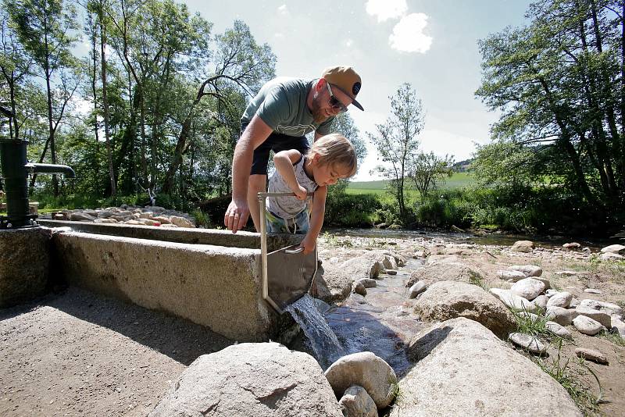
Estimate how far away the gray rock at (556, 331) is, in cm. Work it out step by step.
Edges: (544, 323), (571, 337)
Real size ≈ 21.8 cm
Apparent size = √((571 - 544)² + (337 - 323)²) = 30 px
Focal length ≈ 300 px
Depth = focal length × real size / apparent size = 300 × 21.8 / 30 = 218.0 cm
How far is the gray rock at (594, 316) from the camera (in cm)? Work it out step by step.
Edges: (575, 308), (611, 324)
Real size ≈ 31.4 cm
Apparent size = √((611 - 575)² + (324 - 308)²) = 39 px
Depth = focal length × real size / apparent size = 300 × 31.4 / 39 = 241.5 cm
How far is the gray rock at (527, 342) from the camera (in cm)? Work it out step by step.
Edges: (509, 334), (546, 352)
Real size ≈ 27.3 cm
Apparent size = √((546 - 509)² + (352 - 334)²) = 41 px
Depth = focal length × real size / apparent size = 300 × 27.3 / 41 = 199.8 cm
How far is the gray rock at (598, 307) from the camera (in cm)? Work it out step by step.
Edges: (580, 301), (623, 313)
Real size ≈ 40.5 cm
Apparent size = √((623 - 580)² + (313 - 301)²) = 45 px
Depth = focal length × real size / apparent size = 300 × 40.5 / 45 = 270.0 cm
